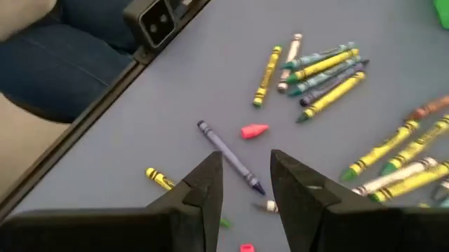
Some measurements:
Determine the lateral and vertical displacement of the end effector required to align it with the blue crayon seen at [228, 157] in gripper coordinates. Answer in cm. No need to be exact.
Left: 1 centimetre / down: 5 centimetres
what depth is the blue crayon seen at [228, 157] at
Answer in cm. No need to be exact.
About 22 centimetres
